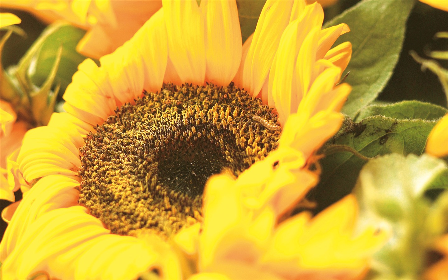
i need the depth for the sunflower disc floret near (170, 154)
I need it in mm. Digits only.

354

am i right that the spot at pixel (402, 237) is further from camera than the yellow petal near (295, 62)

Nope

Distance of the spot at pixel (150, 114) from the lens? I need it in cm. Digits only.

36

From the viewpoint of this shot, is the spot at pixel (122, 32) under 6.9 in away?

Nope

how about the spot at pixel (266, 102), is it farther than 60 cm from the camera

Nope

